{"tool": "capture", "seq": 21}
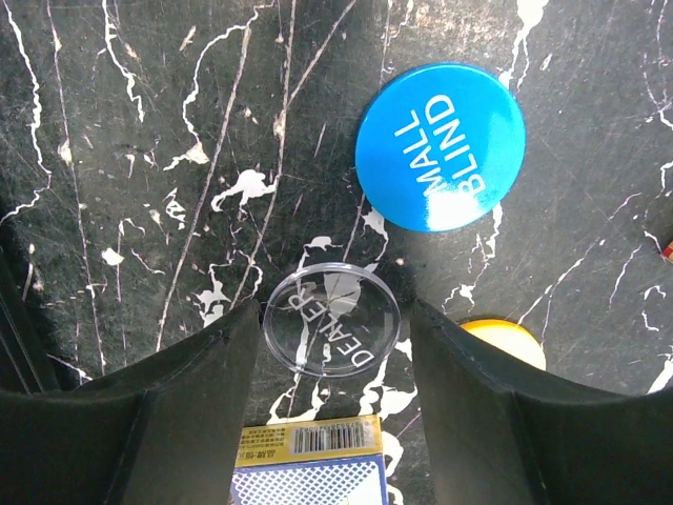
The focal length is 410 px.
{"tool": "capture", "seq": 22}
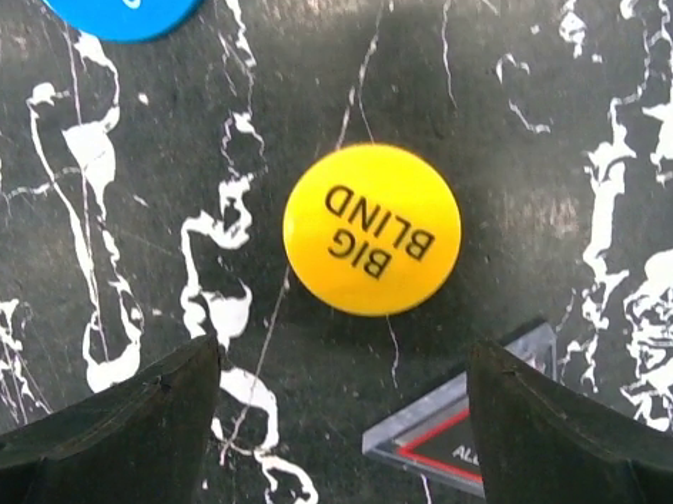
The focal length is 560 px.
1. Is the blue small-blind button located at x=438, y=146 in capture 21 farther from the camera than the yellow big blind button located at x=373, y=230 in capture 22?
no
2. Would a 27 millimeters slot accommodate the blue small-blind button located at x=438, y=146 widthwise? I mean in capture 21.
no
